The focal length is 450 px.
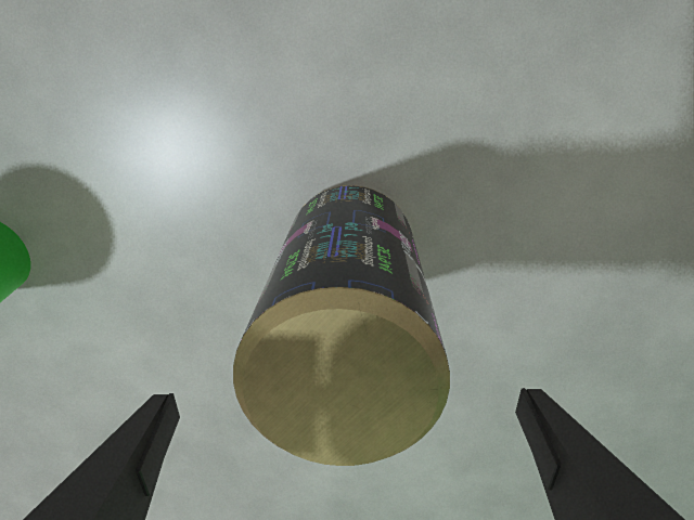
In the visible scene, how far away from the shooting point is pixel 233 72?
21.3 cm

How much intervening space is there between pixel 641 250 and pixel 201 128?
23.8 cm

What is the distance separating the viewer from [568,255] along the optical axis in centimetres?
24.4

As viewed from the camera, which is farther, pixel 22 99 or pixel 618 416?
pixel 618 416

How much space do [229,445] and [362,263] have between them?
0.23m

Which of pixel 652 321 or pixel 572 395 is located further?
pixel 572 395

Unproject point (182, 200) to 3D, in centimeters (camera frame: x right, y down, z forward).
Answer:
(-8.7, -3.1, 23.9)

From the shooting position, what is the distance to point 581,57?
20.6 cm

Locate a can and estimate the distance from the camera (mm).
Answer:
(344, 336), 126 mm

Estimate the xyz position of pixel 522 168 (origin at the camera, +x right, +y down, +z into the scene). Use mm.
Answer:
(88, -46, 227)

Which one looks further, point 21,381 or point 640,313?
point 21,381

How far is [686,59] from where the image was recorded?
0.20 meters

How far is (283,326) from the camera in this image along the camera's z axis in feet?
0.41

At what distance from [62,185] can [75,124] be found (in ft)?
0.11

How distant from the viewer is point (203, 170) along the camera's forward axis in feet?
0.76

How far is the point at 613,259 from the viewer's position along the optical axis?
244mm

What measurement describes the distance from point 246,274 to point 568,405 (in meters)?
0.21

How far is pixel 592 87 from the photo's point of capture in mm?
210
